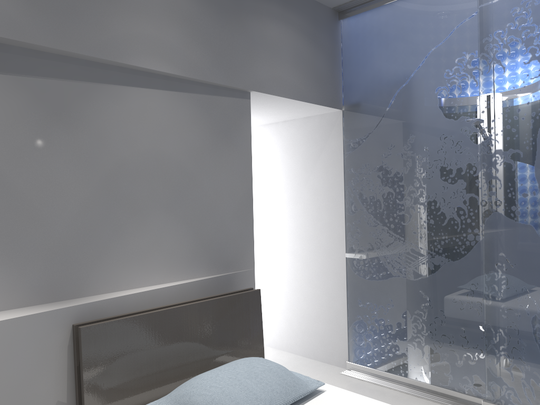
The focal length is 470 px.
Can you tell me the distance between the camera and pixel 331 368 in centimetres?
365

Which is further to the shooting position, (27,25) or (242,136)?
(242,136)

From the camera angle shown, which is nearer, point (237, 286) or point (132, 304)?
point (132, 304)

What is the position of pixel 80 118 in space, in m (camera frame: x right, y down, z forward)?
(-0.87, -0.39, 2.15)

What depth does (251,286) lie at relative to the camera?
2890 mm

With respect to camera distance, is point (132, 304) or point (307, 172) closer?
point (132, 304)

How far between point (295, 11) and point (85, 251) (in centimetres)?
211

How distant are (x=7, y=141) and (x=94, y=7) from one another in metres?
0.73

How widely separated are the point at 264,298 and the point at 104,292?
7.20ft

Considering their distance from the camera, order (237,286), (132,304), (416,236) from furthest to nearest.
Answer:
1. (416,236)
2. (237,286)
3. (132,304)

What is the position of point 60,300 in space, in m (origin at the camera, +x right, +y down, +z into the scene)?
(-0.93, 0.43, 2.08)

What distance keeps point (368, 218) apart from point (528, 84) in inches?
52.3

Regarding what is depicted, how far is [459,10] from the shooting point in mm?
2918

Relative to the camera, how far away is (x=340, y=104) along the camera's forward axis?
141 inches

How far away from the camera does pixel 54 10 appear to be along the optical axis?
2.00m

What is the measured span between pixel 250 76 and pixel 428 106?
119 centimetres

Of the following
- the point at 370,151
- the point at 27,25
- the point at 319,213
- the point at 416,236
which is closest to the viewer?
the point at 27,25

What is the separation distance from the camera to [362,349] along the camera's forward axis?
3483 mm

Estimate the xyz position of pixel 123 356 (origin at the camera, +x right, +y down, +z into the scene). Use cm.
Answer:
(-64, 67, 204)

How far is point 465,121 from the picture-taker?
9.54 feet

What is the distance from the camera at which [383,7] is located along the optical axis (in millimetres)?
3293

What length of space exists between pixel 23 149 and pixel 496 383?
2.84m

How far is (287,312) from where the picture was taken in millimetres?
4047
